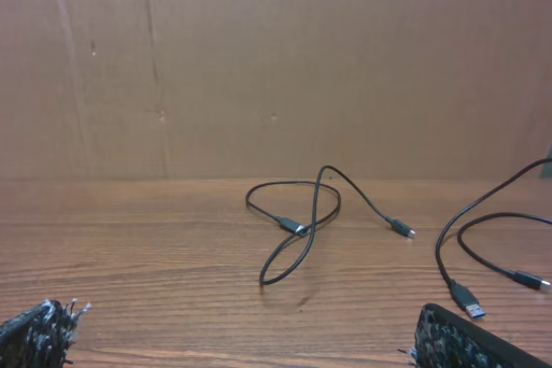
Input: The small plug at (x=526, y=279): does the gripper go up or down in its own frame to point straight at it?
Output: down
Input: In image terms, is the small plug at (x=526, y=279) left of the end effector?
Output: no
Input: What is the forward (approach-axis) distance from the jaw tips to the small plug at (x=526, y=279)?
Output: 0.23m
